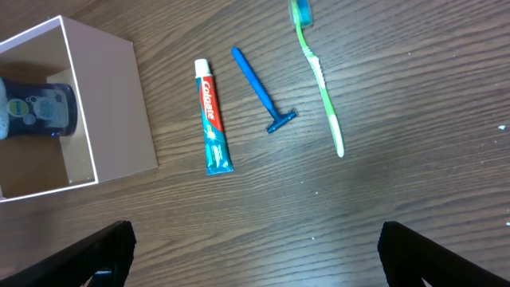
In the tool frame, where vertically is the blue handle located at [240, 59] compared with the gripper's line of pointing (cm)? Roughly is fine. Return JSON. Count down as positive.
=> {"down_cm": -3}
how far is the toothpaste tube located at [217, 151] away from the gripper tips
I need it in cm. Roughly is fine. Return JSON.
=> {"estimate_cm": 24}
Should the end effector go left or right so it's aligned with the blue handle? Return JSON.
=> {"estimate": "left"}
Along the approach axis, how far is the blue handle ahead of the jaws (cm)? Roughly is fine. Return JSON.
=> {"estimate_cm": 26}
